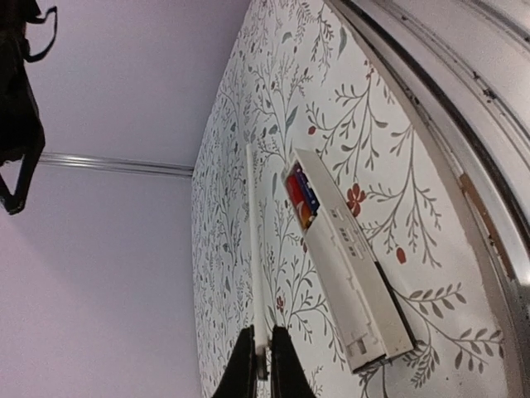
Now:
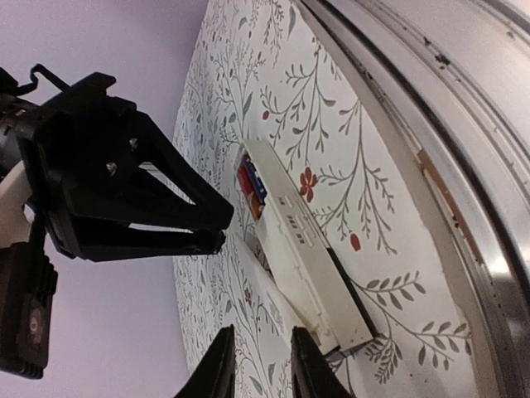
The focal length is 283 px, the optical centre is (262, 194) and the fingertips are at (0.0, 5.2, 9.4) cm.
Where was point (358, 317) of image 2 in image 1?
[401, 326]
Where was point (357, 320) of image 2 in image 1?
[400, 329]
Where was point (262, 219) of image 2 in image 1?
[311, 229]
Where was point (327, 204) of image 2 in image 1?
[374, 219]
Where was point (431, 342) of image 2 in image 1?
[468, 347]
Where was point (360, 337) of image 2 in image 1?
[403, 345]
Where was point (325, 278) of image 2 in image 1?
[373, 289]
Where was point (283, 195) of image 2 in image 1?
[335, 208]
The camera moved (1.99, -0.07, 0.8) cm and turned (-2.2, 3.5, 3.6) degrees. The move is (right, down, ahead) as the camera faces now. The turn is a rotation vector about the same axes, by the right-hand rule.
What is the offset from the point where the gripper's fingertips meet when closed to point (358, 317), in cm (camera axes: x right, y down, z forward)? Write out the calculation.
Match in image 1: (401, 326)
Lens distortion: too large to triangulate
Depth by eye ≈ 11.1 cm
Right of the camera ≈ 4.2 cm
Down from the camera ≈ 5.4 cm
From the fingertips = (right, down, depth) - fingertips = (4.2, 5.4, 11.1) - (0.0, 5.2, 9.4) = (4.2, 0.2, 1.7) cm
If I closed now, would that point be between the fingertips? maybe
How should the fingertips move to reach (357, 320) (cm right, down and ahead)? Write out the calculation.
Match in image 1: (400, 329)
Lens distortion: too large to triangulate
Depth by eye ≈ 10.9 cm
Right of the camera ≈ 4.1 cm
Down from the camera ≈ 5.4 cm
From the fingertips = (right, down, depth) - fingertips = (4.1, 5.4, 10.9) - (0.0, 5.2, 9.4) = (4.1, 0.2, 1.5) cm
If I closed now, would that point be between the fingertips? maybe
